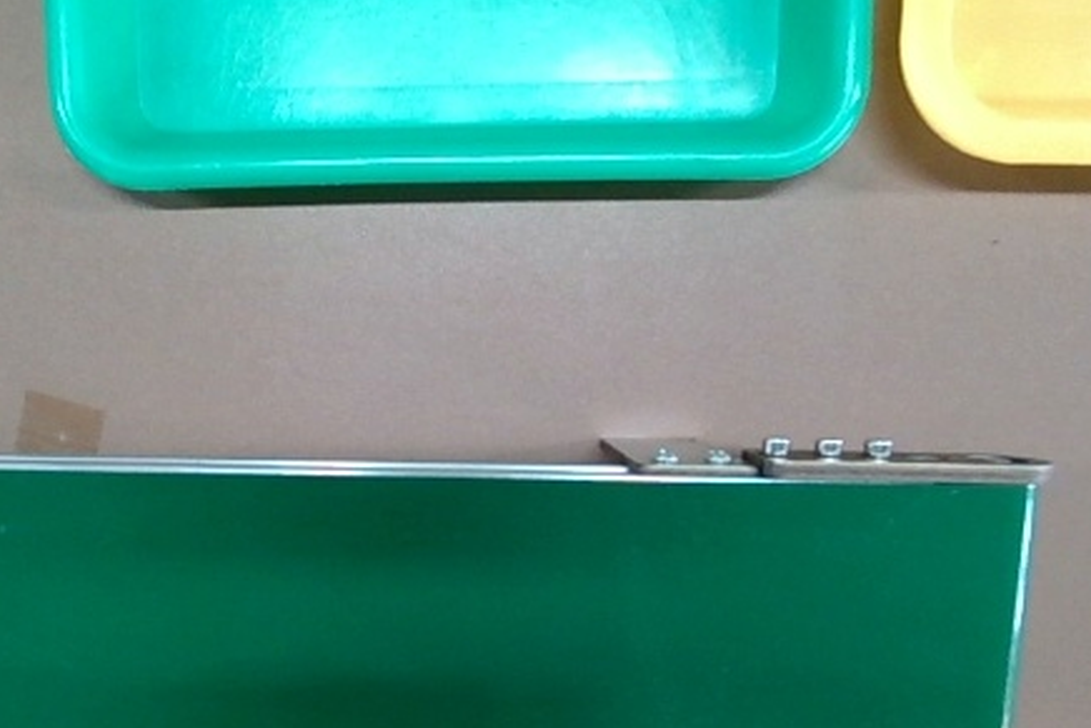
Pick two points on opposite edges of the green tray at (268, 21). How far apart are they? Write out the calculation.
Physical span: about 25.1 cm
Opposite edges: (48, 25), (869, 25)
Span in pixels = 869 - 48 = 821 px
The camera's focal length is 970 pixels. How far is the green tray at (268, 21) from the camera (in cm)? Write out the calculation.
Distance from the camera = focal length * physical span / span in pixels = 970 * 25.1 / 821 = 29.7 cm
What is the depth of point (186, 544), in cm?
27.3
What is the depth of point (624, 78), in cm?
31.5
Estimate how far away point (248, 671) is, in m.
0.28
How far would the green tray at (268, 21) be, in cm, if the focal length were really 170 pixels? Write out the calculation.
Distance from the camera = focal length * physical span / span in pixels = 170 * 25.1 / 821 = 5.2 cm
